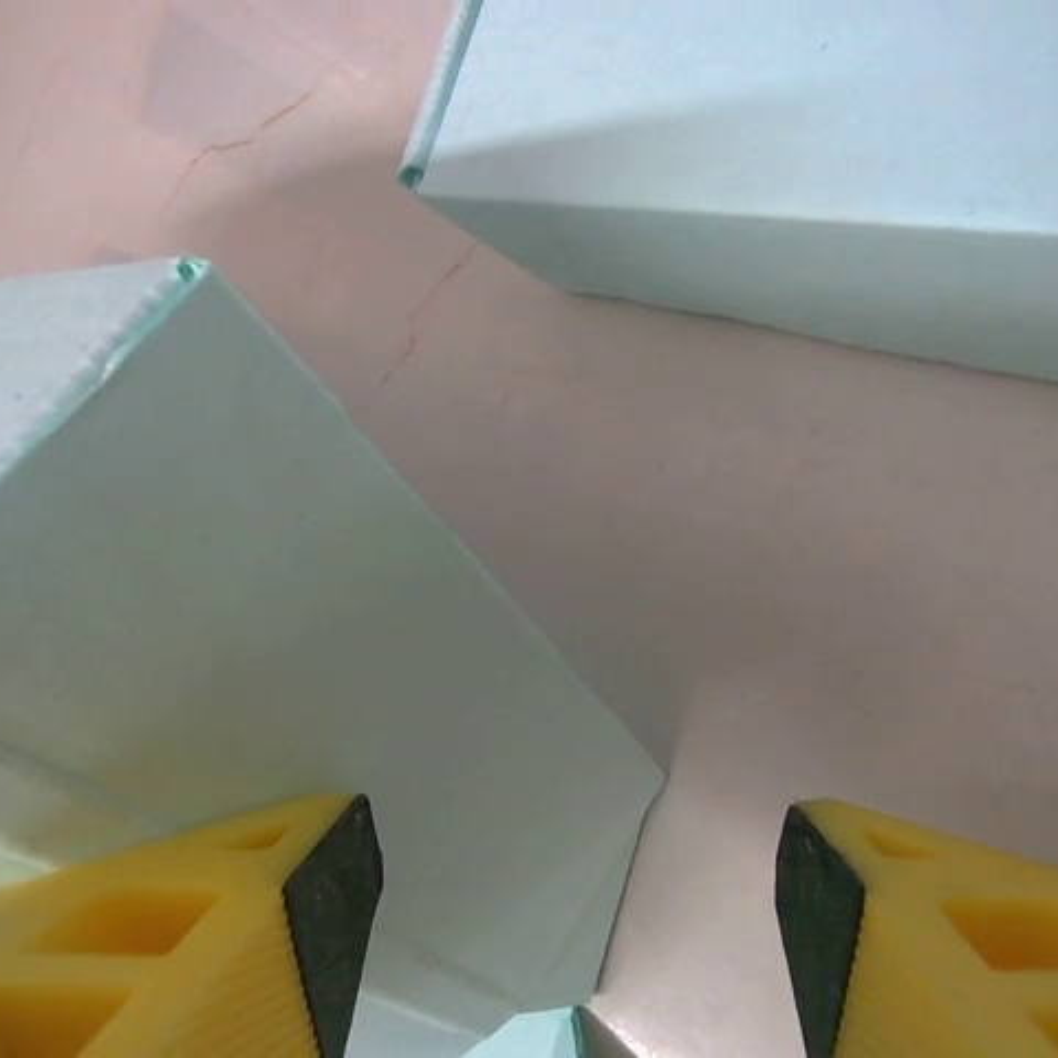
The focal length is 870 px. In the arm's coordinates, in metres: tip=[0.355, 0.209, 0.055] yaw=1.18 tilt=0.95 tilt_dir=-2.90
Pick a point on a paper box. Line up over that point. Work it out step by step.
Paper box: pixel (159, 600)
Going straight down, the gripper lands at: (753, 817)
Error right in the image ≈ -0.007 m
Error up in the image ≈ 0.021 m
Image right, in the arm's axes = (cos(yaw), sin(yaw)) = (cos(1.18), sin(1.18)) = (0.381, 0.925)
Image up, in the arm's axes = (-sin(yaw), cos(yaw)) = (-0.925, 0.381)
Move = error right × image right + error up × image up = -0.007 × (0.381, 0.925) + 0.021 × (-0.925, 0.381) = (-0.022, 0.002) m
Goal = tip + move = (0.355, 0.209) + (-0.022, 0.002) = (0.333, 0.211) m
Distance to move = √((-0.022)² + 0.002²) = 0.022 m
Lined up before moving (within 0.02 m)? 0.022 ≥ 0.02, so no
